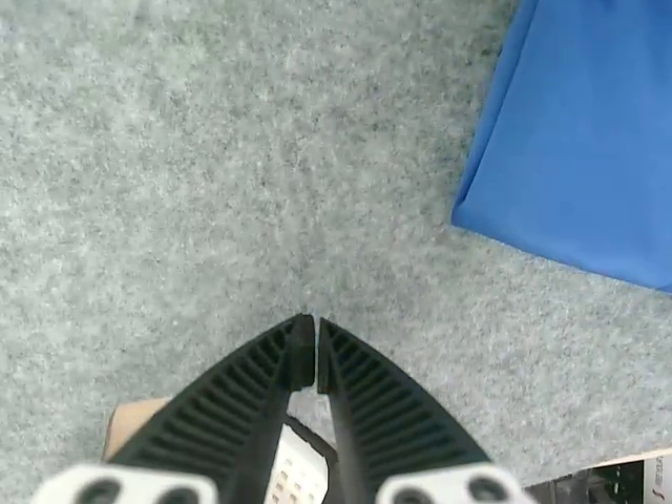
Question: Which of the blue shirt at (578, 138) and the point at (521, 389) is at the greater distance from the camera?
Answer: The point at (521, 389) is farther.

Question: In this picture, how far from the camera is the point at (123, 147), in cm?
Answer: Its depth is about 21.2 centimetres.

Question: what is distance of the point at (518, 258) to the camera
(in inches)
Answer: Estimated at 8.9 inches.

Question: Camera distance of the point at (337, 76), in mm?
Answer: Approximately 199 millimetres.

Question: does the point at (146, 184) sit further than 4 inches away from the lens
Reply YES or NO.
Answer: YES

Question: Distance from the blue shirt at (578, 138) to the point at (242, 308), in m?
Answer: Looks like 0.167 metres.

